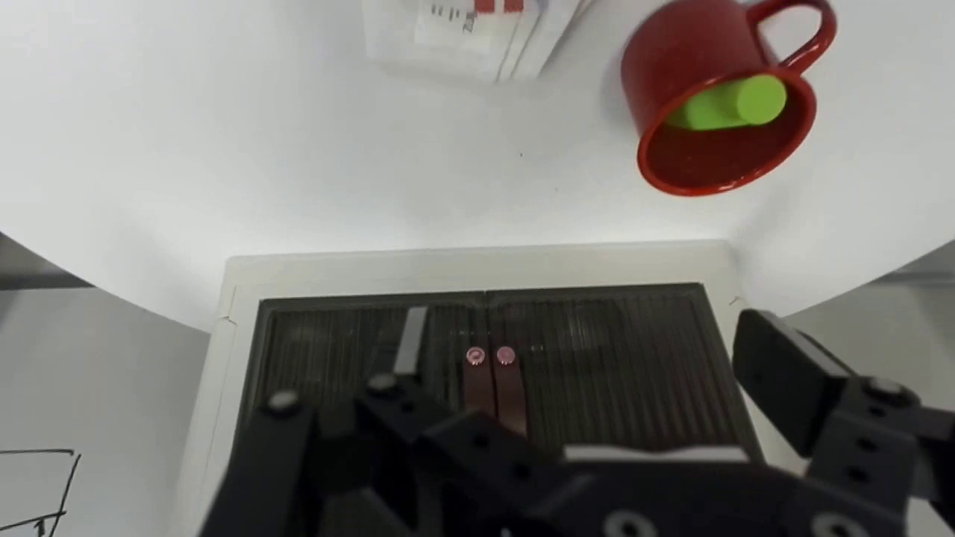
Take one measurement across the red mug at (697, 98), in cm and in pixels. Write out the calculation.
True size ~ 8.8 cm
Opposite edges: (627, 98), (815, 98)
Apparent size = 815 - 627 = 188 px
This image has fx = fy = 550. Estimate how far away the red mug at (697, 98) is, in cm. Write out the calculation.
Distance from the camera = focal length * true size / apparent size = 550 * 8.8 / 188 = 25.7 cm
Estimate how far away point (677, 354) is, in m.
0.433
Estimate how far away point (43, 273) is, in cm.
76.5
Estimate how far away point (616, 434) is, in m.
0.404
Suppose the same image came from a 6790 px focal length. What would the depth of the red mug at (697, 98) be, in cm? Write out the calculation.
Distance from the camera = focal length * true size / apparent size = 6790 * 8.8 / 188 = 317.8 cm
